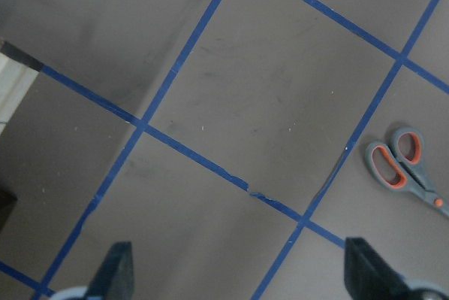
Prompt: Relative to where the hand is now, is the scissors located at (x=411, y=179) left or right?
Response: Right, no doubt.

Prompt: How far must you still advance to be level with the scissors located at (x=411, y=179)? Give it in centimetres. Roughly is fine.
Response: About 28 cm, forward only.

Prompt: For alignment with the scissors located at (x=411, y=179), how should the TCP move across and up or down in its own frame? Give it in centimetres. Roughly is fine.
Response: You'd move 24 cm right and 4 cm down.

